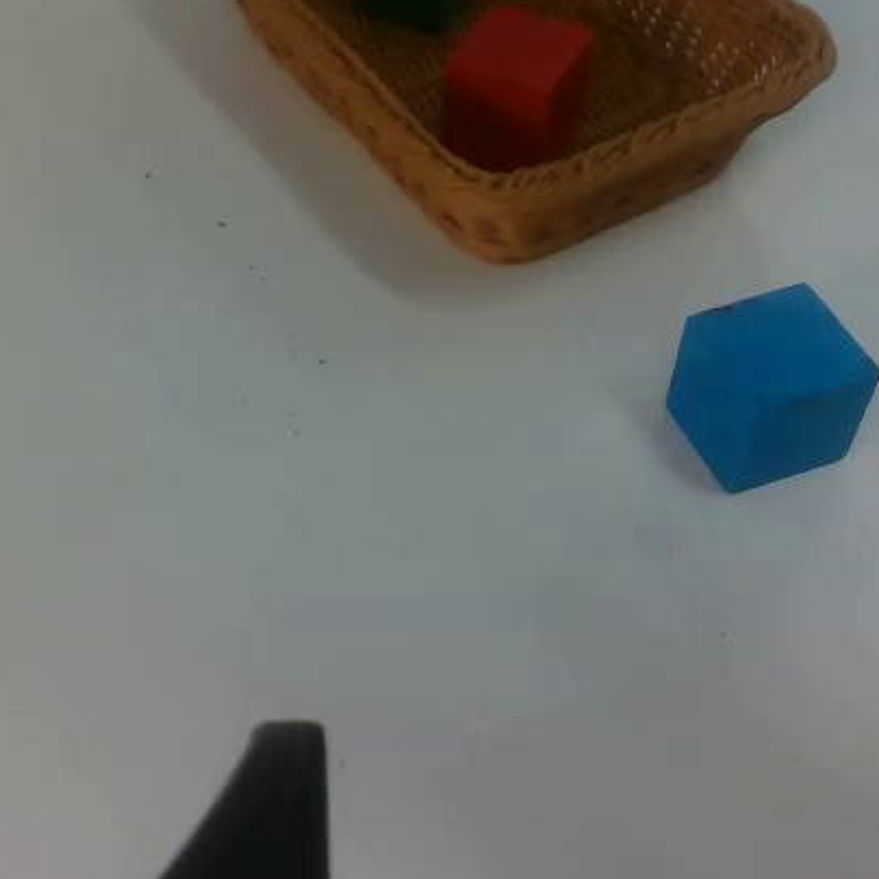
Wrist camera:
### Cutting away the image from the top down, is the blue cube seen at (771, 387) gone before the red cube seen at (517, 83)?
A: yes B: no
B

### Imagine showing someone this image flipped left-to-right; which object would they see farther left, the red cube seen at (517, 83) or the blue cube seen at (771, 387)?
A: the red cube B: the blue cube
B

